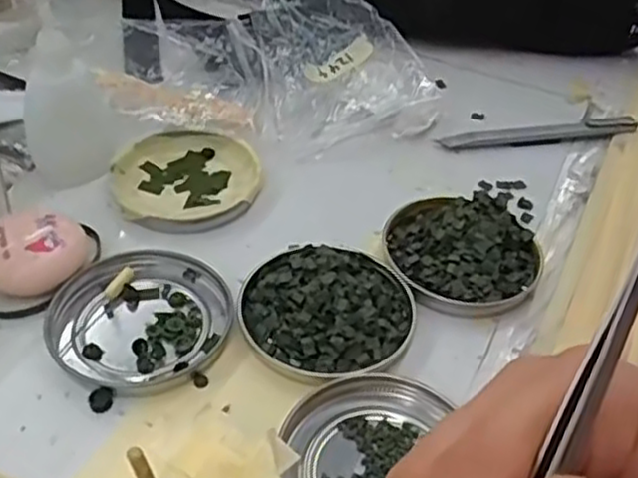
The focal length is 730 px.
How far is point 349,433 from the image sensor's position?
29.8 cm

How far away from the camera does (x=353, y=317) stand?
0.33 meters

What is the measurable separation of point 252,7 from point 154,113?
0.383 ft

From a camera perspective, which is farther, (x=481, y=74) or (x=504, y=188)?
(x=481, y=74)

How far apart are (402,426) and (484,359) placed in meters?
0.06

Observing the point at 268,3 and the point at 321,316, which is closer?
the point at 321,316

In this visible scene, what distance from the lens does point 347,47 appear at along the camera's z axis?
0.47 metres

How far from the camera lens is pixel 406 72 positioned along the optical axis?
45.3 cm

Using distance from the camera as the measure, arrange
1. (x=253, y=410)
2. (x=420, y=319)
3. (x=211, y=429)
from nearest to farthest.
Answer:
1. (x=211, y=429)
2. (x=253, y=410)
3. (x=420, y=319)

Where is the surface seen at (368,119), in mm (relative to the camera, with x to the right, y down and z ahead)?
(30, -71, 439)

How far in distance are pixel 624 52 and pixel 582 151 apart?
153 mm

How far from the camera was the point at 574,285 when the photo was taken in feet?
1.19

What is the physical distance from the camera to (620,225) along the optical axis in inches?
15.60

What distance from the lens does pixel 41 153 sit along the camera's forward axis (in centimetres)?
39.6

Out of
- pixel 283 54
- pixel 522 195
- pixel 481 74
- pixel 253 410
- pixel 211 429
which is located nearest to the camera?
pixel 211 429

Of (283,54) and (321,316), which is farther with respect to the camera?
(283,54)

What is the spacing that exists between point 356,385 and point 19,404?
13.8 centimetres

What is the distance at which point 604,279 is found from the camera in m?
0.37

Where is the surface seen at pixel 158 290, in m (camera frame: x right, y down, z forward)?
(-0.076, 0.024, 0.348)

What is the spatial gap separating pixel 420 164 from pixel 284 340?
159mm

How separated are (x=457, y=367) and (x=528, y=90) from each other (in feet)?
0.86

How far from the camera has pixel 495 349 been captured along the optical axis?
33.5 centimetres

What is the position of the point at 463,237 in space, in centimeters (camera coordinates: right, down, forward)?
(7.2, -0.1, 36.9)
